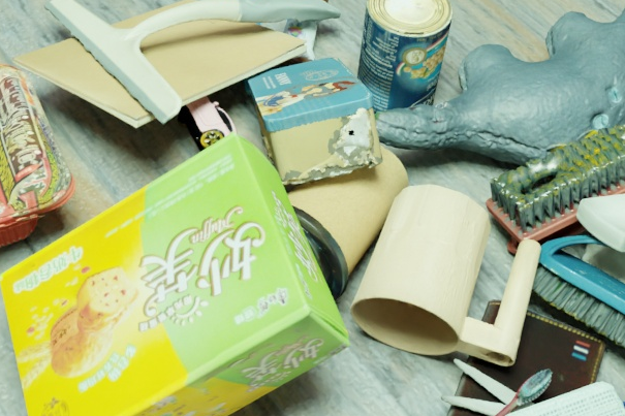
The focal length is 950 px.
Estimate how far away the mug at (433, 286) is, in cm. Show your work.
Opposite edges: (369, 259), (526, 312)
Actual size ≈ 12.5 cm
Size in the image = √((526 - 369)² + (312 - 259)²) = 166 px
Depth = focal length · actual size / size in the image = 950 · 12.5 / 166 = 71.5 cm
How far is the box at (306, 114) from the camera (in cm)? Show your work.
Opposite edges: (302, 63), (330, 178)
Actual size ≈ 9.7 cm
Size in the image = √((330 - 302)² + (178 - 63)²) = 118 px
Depth = focal length · actual size / size in the image = 950 · 9.7 / 118 = 78.1 cm
